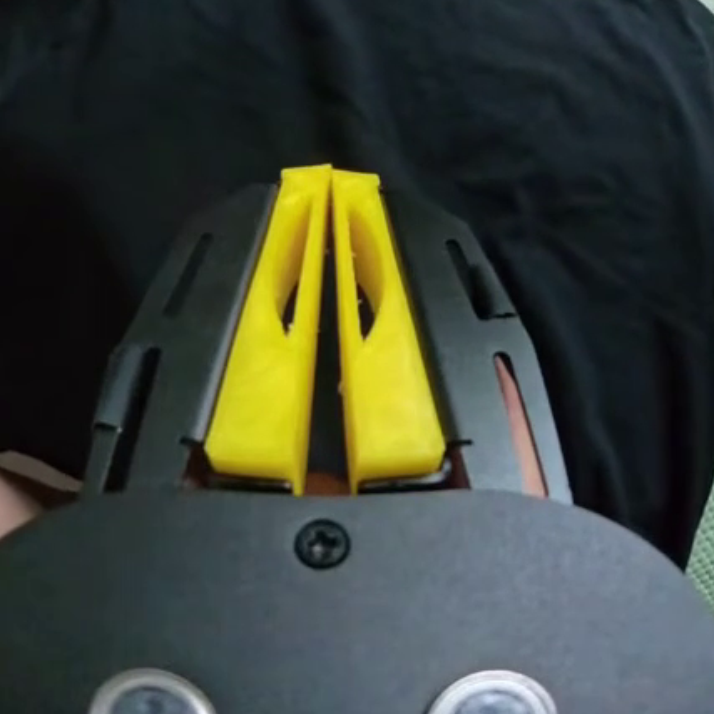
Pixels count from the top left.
* **camera range to the spot at [186, 27]:** 19.8 cm
* **spatial distance the spot at [131, 582] to the spot at [694, 383]:** 31.0 cm
* **the spot at [684, 328]/the spot at [131, 582] closer to camera:** the spot at [131, 582]
* **the spot at [694, 383] distance from viewpoint:** 25.6 cm
* **the spot at [9, 378] / the spot at [629, 5] distance:** 56.0 cm
* **the spot at [9, 378] z-depth:** 24.4 cm
* **the spot at [552, 265] depth:** 26.6 cm
